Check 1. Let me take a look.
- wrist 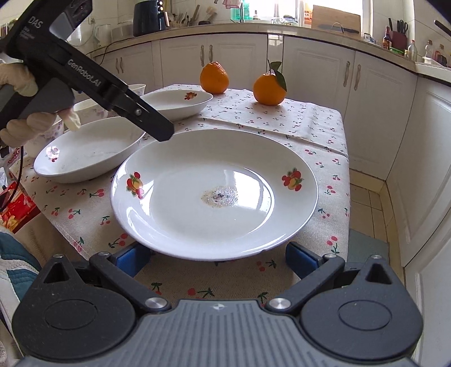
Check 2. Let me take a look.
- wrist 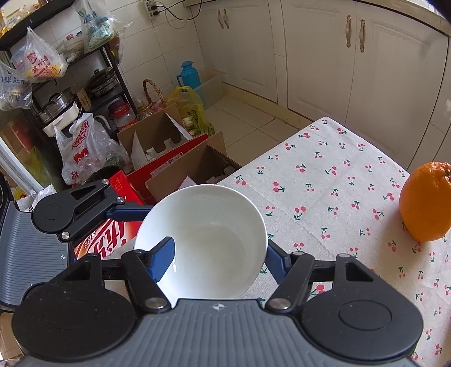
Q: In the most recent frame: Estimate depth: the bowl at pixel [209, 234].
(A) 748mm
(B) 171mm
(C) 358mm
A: B
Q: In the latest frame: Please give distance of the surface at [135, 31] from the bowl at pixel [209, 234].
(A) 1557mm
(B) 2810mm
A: A
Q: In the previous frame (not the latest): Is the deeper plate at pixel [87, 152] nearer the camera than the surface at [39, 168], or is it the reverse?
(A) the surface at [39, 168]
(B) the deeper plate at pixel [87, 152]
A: A
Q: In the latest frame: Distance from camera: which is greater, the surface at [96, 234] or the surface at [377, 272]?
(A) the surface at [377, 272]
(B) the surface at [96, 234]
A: B
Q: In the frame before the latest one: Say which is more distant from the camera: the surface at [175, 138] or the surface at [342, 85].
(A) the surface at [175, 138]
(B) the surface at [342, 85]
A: B
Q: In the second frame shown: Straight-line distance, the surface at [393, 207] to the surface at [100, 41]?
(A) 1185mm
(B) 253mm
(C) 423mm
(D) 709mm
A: A
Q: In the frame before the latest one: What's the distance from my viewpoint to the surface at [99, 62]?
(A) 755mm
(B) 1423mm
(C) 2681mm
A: B
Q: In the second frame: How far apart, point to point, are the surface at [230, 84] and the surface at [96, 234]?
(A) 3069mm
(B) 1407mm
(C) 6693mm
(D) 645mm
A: B
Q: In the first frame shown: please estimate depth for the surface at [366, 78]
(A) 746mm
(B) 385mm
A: A
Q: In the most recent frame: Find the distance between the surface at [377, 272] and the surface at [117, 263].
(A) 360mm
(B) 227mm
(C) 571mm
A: B
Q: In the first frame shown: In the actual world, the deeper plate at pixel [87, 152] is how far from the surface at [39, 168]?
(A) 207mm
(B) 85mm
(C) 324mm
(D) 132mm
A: B
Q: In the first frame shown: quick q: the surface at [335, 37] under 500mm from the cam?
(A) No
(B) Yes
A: A
